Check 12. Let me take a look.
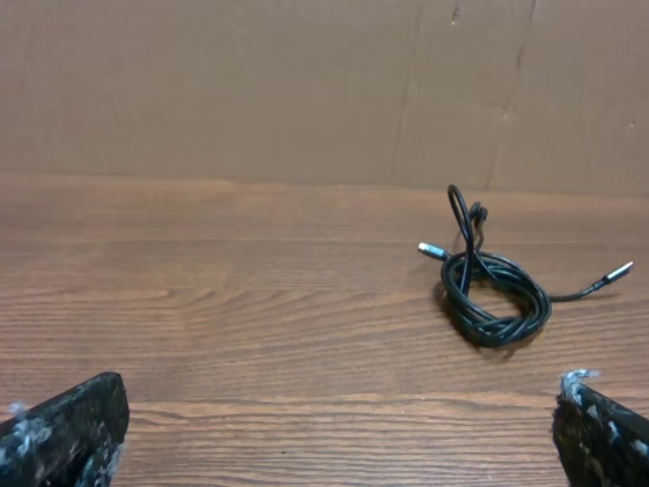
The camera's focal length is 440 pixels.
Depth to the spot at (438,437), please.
I'd estimate 277 mm.
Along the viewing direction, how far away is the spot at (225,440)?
It's 270 mm away.
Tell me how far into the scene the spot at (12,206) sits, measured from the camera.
It's roughly 510 mm from the lens.
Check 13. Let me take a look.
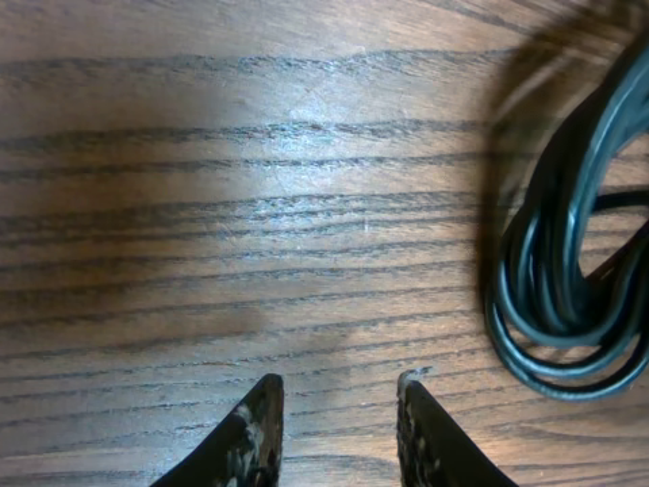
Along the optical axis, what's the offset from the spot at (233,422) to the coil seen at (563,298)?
49 mm, approximately.
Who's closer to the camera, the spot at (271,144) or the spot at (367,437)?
The spot at (271,144) is the nearer one.
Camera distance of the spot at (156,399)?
It's 111 mm away.
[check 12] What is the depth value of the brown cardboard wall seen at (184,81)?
Maybe 545 mm.
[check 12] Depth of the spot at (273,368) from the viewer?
About 321 mm from the camera.
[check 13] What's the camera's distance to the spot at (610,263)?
The depth is 140 mm.
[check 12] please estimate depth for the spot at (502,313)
The camera is 390 mm from the spot at (502,313).
